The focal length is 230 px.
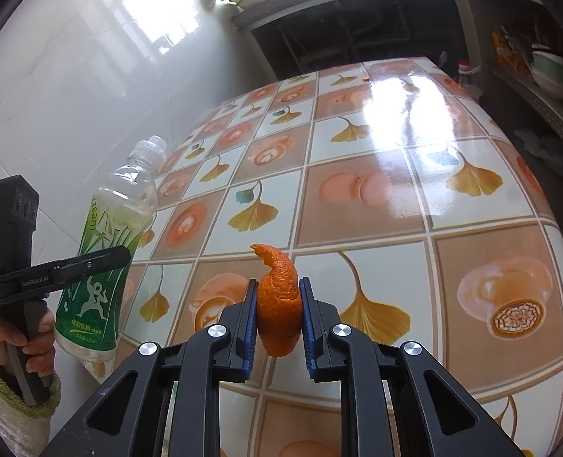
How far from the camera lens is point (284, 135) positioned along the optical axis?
0.968 feet

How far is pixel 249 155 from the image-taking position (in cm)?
30.1

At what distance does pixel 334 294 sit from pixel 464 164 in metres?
0.153

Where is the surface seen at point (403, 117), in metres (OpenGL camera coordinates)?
(0.138, 0.126, -0.213)

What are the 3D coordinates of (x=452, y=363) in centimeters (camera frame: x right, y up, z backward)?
(8.7, -6.9, -7.8)

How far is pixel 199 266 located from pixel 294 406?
149mm

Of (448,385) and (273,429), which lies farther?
(273,429)

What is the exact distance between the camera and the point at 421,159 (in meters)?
0.167

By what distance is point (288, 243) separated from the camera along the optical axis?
178 mm

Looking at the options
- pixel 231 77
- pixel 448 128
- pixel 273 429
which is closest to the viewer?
pixel 273 429

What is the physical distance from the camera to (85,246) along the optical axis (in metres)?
0.147

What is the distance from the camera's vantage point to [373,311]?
11.8 centimetres

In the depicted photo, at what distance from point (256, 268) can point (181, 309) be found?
8.2cm

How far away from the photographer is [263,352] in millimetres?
130

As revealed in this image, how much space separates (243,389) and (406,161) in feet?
0.706

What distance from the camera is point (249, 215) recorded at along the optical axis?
0.220 meters

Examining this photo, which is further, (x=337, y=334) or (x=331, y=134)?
(x=331, y=134)
